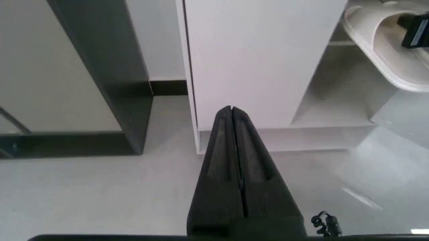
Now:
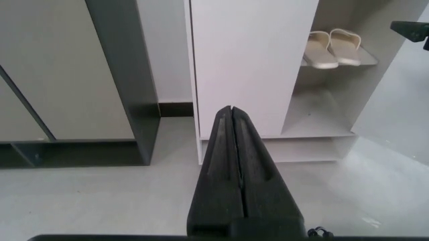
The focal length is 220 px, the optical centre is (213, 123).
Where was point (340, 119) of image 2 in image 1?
[358, 105]
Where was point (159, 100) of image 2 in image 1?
[150, 78]
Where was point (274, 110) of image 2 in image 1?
[286, 101]
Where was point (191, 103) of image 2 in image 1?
[187, 81]
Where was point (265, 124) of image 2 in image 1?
[273, 115]
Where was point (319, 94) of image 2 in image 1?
[335, 73]
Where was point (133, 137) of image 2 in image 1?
[120, 129]
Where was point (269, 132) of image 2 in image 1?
[277, 123]
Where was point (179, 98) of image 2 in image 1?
[174, 75]
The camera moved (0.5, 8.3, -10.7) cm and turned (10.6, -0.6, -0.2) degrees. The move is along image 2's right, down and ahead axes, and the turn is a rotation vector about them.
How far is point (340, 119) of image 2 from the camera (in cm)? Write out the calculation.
Same point in image 1: (358, 105)
Lens distortion: small
Without the rotation = (358, 105) rotated by (-10.6, 0.6, 0.2) degrees = (362, 146)
Parallax in y = 146 − 119 = 27 px
Pixels from centre = 146 − 123 = 23 px
Depth = (focal length × move down − pixels from centre × move ahead) / parallax = (220 × 8.3 − 23 × (-10.7)) / 27 = (1826 − (-246.1)) / 27 = 2072.1 / 27 = 76.7 cm
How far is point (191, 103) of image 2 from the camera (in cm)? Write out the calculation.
Same point in image 1: (187, 81)
Lens distortion: small
Without the rotation = (187, 81) rotated by (-10.6, 0.6, 0.2) degrees = (190, 122)
Parallax in y = 122 − 103 = 19 px
Pixels from centre = 122 − 123 = -1 px
Depth = (focal length × move down − pixels from centre × move ahead) / parallax = (220 × 8.3 − (-1) × (-10.7)) / 19 = (1826 − 10.7) / 19 = 1815.3 / 19 = 95.5 cm
